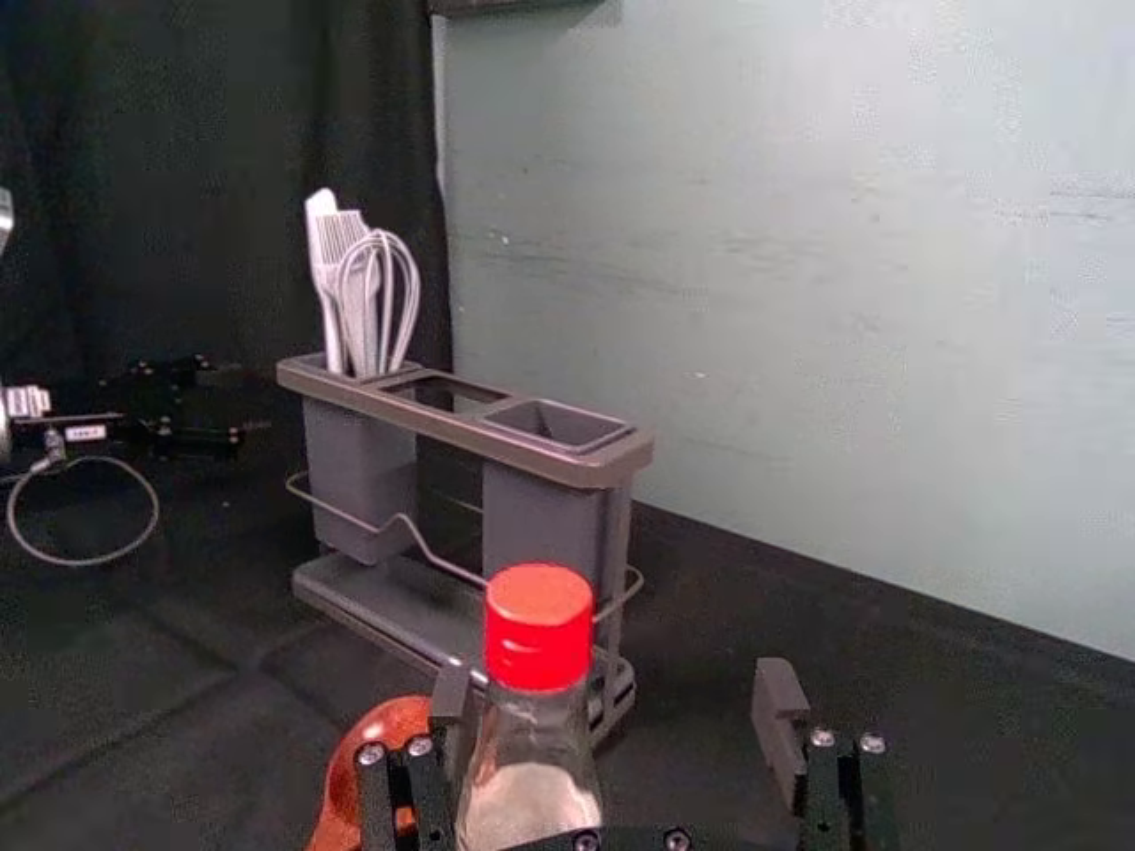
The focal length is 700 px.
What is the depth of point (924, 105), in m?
0.671
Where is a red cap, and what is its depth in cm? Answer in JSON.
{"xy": [538, 603], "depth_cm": 18.2}
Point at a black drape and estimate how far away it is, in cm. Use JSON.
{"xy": [171, 133], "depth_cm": 82.2}
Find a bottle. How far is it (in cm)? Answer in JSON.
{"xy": [529, 789], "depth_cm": 18.4}
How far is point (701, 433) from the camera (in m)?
0.906
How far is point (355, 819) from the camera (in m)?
0.300
